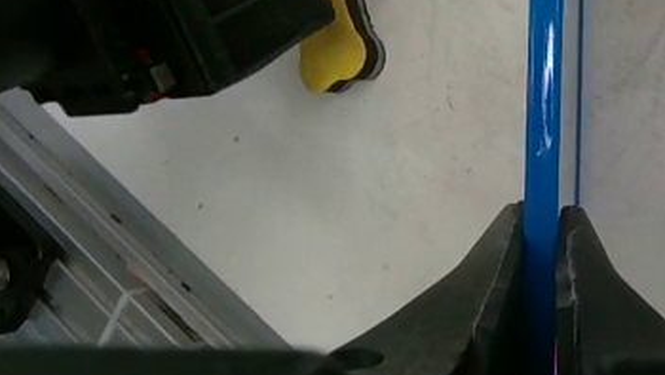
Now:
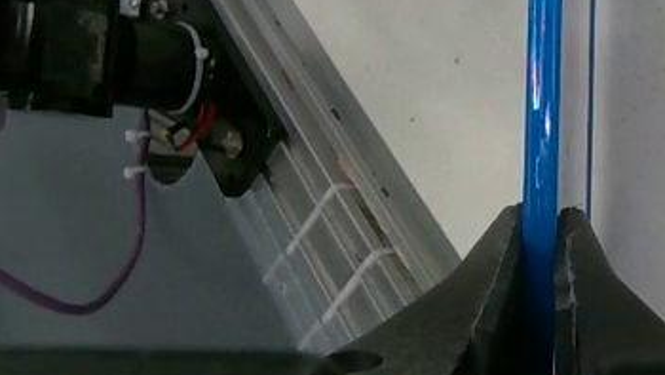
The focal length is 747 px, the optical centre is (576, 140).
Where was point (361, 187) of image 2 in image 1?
[158, 287]
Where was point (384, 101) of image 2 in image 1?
[167, 194]
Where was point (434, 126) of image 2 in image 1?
[224, 208]
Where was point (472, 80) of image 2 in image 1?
[255, 155]
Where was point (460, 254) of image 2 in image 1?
[275, 329]
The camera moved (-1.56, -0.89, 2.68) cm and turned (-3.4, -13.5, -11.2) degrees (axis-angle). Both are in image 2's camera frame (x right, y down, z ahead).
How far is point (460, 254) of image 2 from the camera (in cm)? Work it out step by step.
Same point in image 1: (275, 329)
Lens distortion: small
With the camera's turn undone = (275, 329) rotated by (3.4, 13.5, 11.2) degrees = (442, 231)
Parallax in y = 231 - 254 = -23 px
Pixels from centre = 231 - 140 = 91 px
Depth = (focal length * move down - pixels from centre * move ahead) / parallax = (747 * (-0.89) - 91 * 2.68) / (-23) = (-664.83 - 243.88) / (-23) = -908.71 / (-23) = 39.5 cm
